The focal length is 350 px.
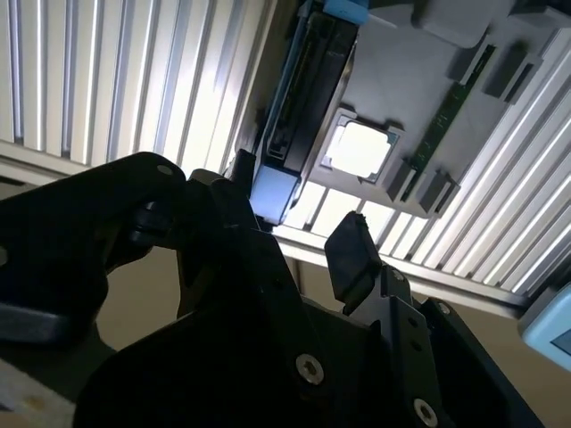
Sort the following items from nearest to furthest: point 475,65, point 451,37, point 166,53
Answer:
point 451,37
point 475,65
point 166,53

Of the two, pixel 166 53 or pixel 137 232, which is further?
pixel 166 53

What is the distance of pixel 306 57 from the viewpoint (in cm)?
14.2

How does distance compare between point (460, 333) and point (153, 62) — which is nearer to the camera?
point (460, 333)

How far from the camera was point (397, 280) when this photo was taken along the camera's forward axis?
12.0 centimetres

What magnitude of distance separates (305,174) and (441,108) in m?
0.188

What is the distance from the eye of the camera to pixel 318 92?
0.148 m

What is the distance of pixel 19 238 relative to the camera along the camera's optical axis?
66 mm

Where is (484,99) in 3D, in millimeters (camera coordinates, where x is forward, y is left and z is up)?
(290, -166, 94)

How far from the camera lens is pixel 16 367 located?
0.182 ft

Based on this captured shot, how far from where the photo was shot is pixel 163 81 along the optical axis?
0.294 metres

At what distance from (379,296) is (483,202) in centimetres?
29.4

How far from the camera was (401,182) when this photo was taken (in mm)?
313

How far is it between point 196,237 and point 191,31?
23.0 centimetres

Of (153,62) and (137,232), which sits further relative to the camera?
(153,62)

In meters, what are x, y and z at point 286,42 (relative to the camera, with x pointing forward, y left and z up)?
(0.274, -0.002, 0.133)

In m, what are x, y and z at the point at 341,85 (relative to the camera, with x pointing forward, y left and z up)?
(0.148, -0.024, 0.054)

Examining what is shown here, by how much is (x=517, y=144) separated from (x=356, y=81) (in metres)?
0.163

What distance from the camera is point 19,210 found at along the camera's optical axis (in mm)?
71

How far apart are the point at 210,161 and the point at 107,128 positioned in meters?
0.095

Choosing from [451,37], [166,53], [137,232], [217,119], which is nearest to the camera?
[137,232]

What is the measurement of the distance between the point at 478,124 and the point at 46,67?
36.8 cm

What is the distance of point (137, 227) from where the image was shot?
0.095m
